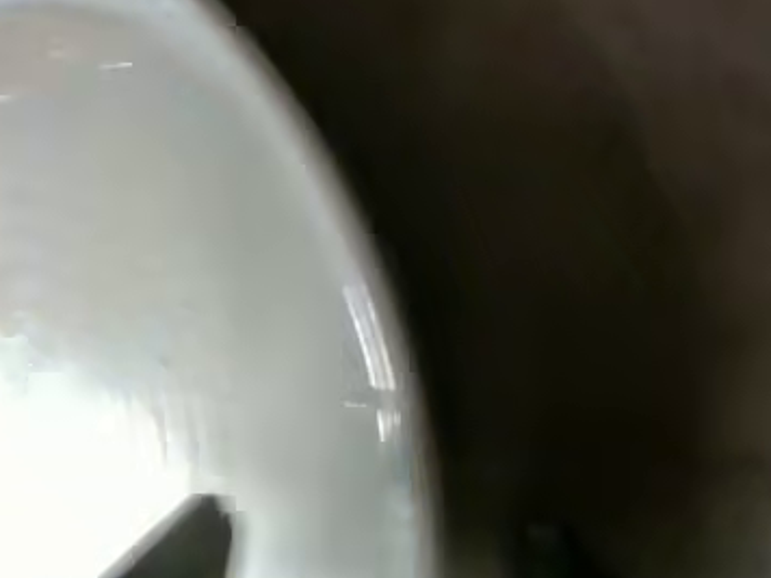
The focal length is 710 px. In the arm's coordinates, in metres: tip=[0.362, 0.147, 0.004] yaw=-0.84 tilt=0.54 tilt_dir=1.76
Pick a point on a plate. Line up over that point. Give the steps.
Plate: at (53, 256)
Where the gripper would land: (398, 501)
Error right in the image ≈ -0.069 m
Error up in the image ≈ 0.032 m
Image right, in the arm's axes = (cos(yaw), sin(yaw)) = (cos(-0.84), sin(-0.84)) = (0.667, -0.745)
Image up, in the arm's axes = (-sin(yaw), cos(yaw)) = (0.745, 0.667)
Move = error right × image right + error up × image up = -0.069 × (0.667, -0.745) + 0.032 × (0.745, 0.667) = (-0.022, 0.073) m
New position = tip + move = (0.362, 0.147) + (-0.022, 0.073) = (0.340, 0.220) m
Length of the move = √((-0.022)² + 0.073²) = 0.076 m
Already lined up (within 0.02 m)? 0.076 ≥ 0.02, so no
